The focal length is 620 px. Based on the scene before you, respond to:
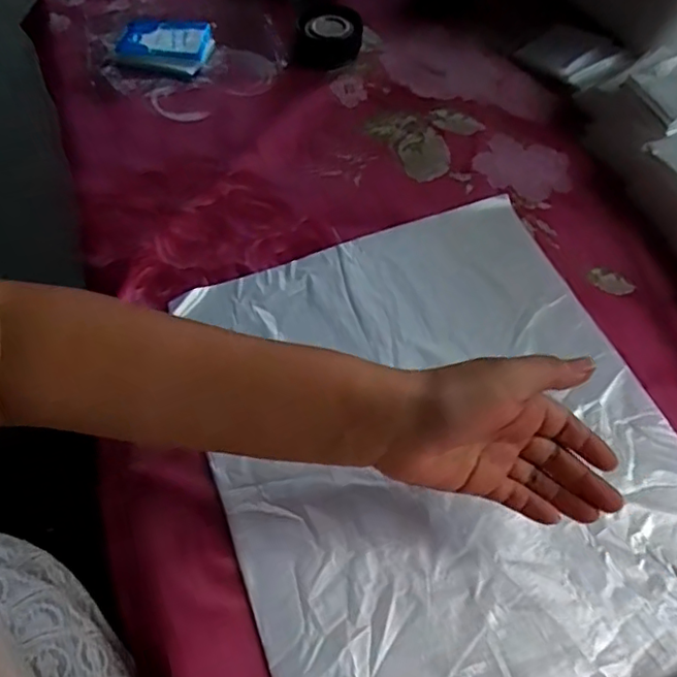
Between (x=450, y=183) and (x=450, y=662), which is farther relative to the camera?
(x=450, y=183)

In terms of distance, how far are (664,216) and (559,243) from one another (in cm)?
7.8

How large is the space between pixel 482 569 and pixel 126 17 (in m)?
0.649

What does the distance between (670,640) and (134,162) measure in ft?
1.744

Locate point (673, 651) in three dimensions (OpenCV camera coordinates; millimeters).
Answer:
(186, 174, 358)

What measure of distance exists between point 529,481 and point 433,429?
0.295 feet

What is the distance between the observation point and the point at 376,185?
0.545 m

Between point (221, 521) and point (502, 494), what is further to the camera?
point (221, 521)

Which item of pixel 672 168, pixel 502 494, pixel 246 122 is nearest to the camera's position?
pixel 502 494

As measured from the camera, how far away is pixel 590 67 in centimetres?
61.2

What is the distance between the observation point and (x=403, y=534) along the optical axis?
15.22 inches

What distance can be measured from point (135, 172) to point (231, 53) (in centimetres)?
18.1

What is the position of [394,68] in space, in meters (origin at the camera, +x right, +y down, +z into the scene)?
(0.055, -0.269, 0.624)

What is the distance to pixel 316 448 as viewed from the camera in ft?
0.985

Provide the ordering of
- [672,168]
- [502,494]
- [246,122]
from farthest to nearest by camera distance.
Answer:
[246,122] → [672,168] → [502,494]

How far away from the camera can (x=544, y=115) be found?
603 millimetres

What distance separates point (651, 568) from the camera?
386mm

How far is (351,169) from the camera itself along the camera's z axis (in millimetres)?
559

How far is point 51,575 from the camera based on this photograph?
40.4 centimetres

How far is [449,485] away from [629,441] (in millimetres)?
171

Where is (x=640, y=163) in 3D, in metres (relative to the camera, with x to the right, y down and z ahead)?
(0.250, -0.146, 0.534)

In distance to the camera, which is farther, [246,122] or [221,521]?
[246,122]

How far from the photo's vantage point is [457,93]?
610 mm
